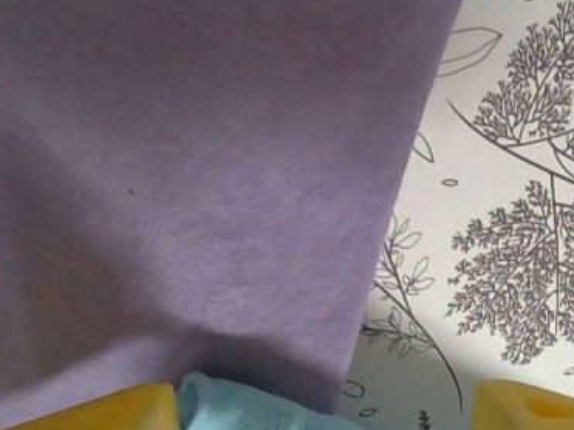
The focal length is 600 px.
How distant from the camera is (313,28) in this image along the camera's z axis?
92mm

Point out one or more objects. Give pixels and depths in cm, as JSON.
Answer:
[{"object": "lavender tee", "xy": [124, 96], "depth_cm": 8.7}]

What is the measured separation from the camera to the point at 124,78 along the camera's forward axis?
0.284ft

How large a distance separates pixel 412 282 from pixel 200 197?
62 mm

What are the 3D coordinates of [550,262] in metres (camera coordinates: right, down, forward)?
(0.064, 0.012, 0.145)

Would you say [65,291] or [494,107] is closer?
[65,291]

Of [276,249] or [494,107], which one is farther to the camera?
[494,107]

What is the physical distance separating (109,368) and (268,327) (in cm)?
2.7

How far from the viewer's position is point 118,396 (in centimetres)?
8.7

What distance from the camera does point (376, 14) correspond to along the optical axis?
0.310 feet

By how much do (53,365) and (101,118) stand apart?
4.0cm

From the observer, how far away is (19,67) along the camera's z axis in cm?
8.2

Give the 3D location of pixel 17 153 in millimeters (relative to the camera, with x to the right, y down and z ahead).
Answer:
(-38, -9, 86)

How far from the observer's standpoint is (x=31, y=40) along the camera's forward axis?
81 mm

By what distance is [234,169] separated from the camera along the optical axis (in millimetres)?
94

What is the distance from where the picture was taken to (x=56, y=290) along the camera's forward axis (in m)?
0.09
